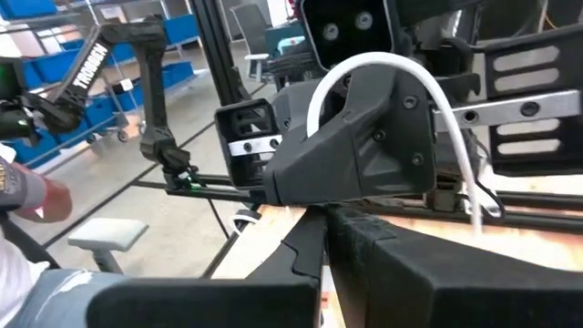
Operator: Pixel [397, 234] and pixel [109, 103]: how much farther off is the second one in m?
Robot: 3.19 metres
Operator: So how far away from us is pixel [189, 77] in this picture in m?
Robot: 4.44 metres
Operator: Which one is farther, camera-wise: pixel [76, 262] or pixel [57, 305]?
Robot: pixel [76, 262]
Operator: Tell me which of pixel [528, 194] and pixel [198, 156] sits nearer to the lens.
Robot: pixel [528, 194]
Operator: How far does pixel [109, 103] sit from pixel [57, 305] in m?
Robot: 3.33 metres
